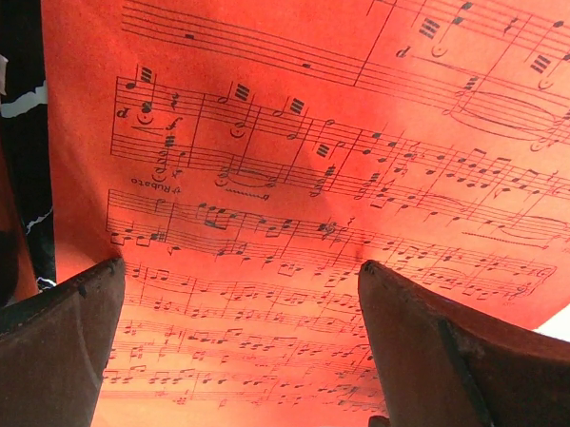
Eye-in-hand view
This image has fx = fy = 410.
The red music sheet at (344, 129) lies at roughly 11.7 centimetres from the camera.
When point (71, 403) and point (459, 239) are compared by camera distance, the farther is point (459, 239).
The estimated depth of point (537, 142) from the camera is 13.0 centimetres.
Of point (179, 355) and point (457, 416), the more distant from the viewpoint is point (179, 355).
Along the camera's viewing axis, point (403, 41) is 10.2 centimetres out.
